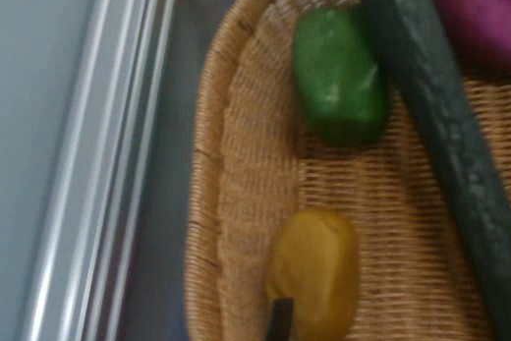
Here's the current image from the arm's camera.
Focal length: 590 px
Prompt: Check the length of the green pepper. Report lengths in cm. Answer in JSON.
Response: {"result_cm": 9.0}

Prompt: What does the green pepper measure across? Report lengths in cm. Answer in JSON.
Response: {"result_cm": 5.2}

Prompt: Where along the depth axis is the green pepper, counting from the camera? Report lengths in cm. Answer in JSON.
Response: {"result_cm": 36.7}

